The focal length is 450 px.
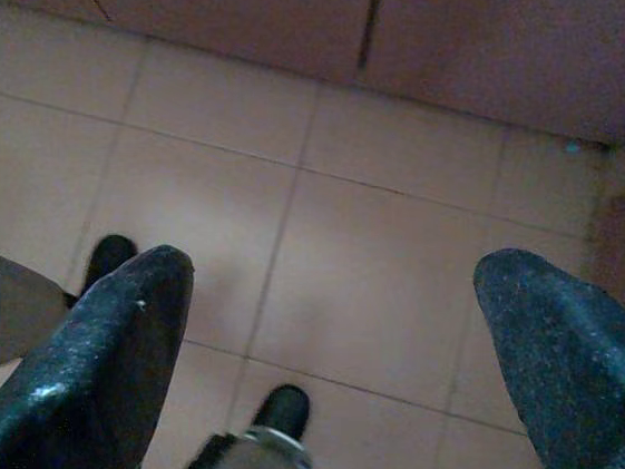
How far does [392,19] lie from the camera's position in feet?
1.65

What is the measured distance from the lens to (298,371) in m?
0.65

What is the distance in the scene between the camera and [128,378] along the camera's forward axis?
0.218ft

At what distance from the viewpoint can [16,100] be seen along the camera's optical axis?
2.284 feet

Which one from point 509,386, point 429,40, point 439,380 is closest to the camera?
point 509,386

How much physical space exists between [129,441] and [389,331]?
60.7cm

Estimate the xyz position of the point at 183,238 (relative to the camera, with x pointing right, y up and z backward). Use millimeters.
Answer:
(-193, -7, -669)

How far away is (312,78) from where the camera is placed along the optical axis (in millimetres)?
699

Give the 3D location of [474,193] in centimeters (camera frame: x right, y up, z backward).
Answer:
(23.9, 6.1, -67.5)

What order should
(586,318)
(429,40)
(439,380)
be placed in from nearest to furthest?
(586,318) → (429,40) → (439,380)

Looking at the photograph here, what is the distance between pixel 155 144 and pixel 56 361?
26.82 inches

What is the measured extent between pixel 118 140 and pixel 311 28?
343 millimetres

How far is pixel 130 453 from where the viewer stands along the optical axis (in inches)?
2.76

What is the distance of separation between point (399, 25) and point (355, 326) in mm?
398

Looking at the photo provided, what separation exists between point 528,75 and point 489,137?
0.489ft

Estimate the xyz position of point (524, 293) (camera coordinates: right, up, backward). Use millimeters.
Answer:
(38, -11, -82)

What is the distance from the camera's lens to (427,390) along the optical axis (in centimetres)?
62.9

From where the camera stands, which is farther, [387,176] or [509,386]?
[387,176]

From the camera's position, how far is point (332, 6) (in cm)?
50.7

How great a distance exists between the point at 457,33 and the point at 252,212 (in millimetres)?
359

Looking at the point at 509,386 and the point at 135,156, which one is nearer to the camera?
the point at 509,386

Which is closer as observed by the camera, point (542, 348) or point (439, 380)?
point (542, 348)

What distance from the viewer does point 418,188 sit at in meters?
0.67
